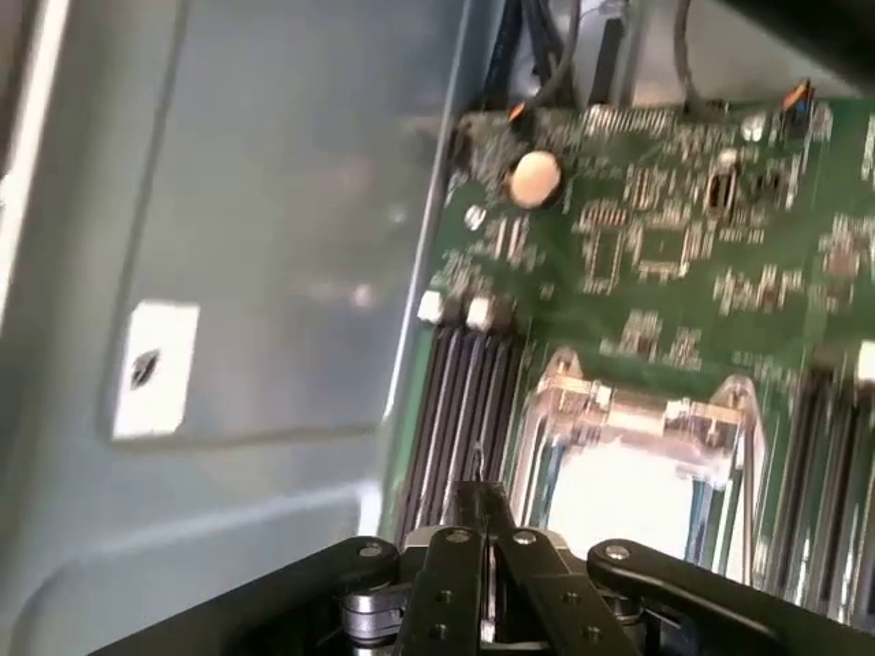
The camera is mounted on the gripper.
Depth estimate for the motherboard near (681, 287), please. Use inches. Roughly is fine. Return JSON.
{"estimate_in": 7}

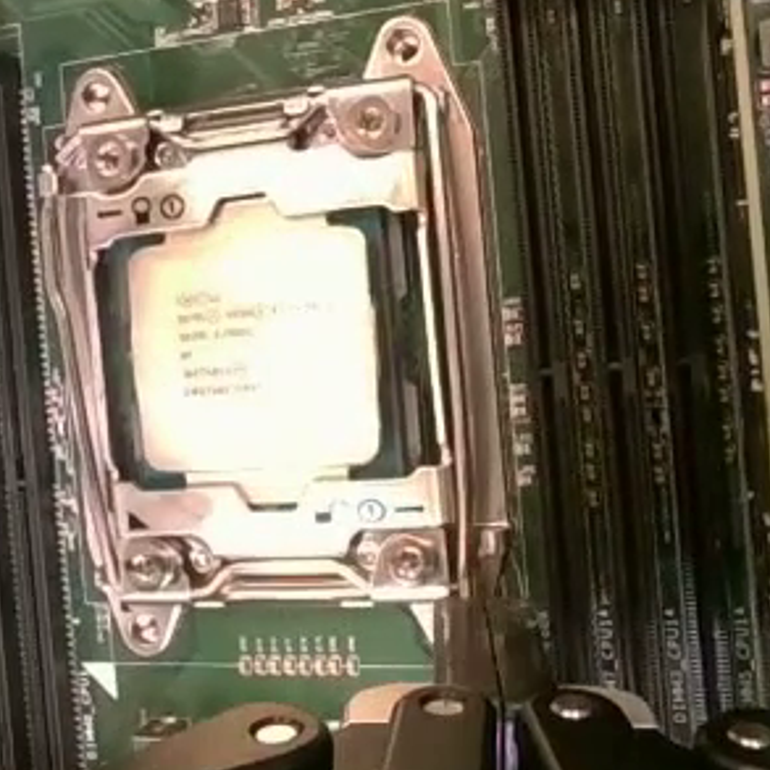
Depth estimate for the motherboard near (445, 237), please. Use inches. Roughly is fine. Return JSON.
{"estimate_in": 6}

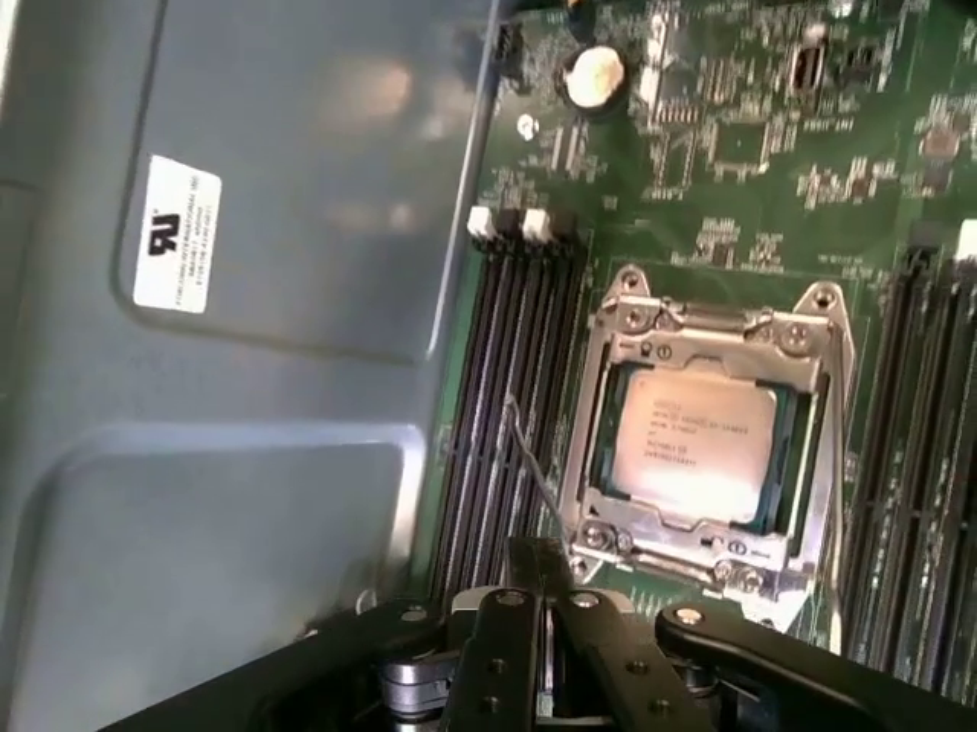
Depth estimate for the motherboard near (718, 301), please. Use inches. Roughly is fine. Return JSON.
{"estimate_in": 7}

